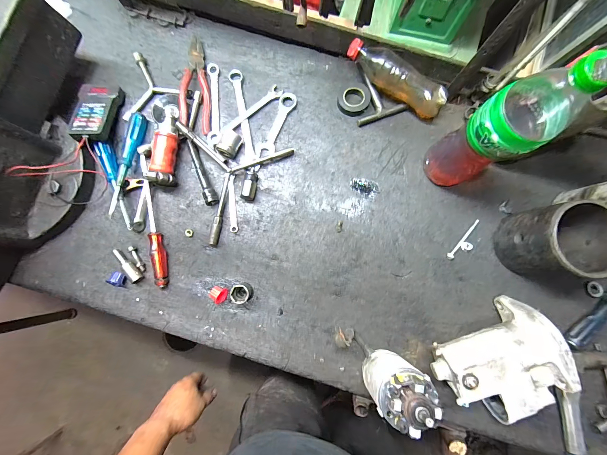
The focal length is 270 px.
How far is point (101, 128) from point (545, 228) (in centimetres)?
71.6

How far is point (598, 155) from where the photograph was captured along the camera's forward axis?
0.512 m

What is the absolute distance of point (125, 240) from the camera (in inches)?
18.91

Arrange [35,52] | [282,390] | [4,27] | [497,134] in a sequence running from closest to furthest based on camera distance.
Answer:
[497,134]
[4,27]
[35,52]
[282,390]

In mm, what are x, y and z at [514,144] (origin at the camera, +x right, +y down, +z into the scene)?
(239, -94, 304)

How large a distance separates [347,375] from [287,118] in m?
0.473

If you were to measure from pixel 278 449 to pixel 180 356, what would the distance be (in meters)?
1.013

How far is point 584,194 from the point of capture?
0.436m

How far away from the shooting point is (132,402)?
47.94 inches

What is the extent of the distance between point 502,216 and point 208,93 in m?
0.590

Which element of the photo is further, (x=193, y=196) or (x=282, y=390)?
(x=282, y=390)

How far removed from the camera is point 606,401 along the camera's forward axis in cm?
44.1

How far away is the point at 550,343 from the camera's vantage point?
0.365m

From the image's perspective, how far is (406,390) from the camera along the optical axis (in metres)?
0.341

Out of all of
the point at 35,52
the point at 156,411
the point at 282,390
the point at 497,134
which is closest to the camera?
the point at 497,134

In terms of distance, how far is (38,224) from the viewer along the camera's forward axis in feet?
1.467

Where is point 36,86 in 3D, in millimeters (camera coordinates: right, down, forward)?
(-421, -223, 422)

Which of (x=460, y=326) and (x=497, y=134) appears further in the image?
(x=460, y=326)

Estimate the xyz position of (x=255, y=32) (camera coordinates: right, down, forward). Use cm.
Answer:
(-9.5, -38.5, 52.9)

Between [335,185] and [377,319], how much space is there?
0.251 m

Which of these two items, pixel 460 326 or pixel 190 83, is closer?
pixel 460 326

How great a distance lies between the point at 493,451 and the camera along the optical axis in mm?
1156

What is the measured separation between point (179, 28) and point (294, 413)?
791 mm
